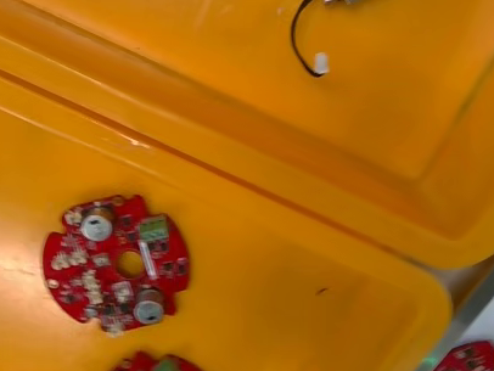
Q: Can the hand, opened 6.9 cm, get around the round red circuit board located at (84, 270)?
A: No
